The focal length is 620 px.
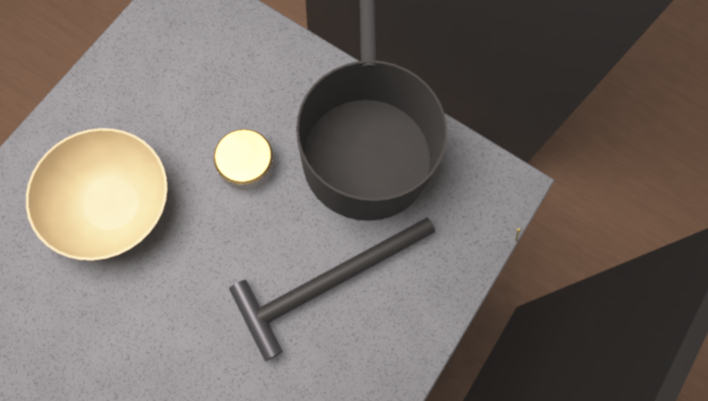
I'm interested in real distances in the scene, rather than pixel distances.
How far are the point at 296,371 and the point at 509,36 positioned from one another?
82.7cm

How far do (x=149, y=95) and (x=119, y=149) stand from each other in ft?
0.351

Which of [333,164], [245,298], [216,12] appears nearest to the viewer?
[245,298]

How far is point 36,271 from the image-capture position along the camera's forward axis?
86.3cm

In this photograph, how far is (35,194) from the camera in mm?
842

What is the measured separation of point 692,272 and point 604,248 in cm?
97.3

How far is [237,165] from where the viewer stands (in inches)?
34.67

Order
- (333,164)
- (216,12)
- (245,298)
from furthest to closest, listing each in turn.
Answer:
(216,12) → (333,164) → (245,298)

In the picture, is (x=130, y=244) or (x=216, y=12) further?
(x=216, y=12)

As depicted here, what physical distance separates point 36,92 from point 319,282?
1344mm

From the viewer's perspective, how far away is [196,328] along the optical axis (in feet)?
2.785

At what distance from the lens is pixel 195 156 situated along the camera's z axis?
91.9cm

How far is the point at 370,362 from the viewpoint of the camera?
0.845m

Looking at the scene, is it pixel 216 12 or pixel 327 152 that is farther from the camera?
pixel 216 12

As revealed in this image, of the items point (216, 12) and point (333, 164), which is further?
point (216, 12)

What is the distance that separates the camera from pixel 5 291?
0.854 meters

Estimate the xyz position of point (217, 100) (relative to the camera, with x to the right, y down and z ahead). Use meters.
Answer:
(-0.208, -0.153, 0.946)

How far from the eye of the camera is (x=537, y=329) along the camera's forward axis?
132.3cm

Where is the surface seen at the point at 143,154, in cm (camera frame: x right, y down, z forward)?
(-29.7, -6.5, 87.7)

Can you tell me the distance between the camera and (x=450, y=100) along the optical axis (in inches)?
64.90

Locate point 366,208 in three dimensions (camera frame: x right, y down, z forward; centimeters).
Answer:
(1.6, 1.1, 83.1)

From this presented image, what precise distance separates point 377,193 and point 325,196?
0.096 meters

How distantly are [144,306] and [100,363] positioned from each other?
0.091 meters
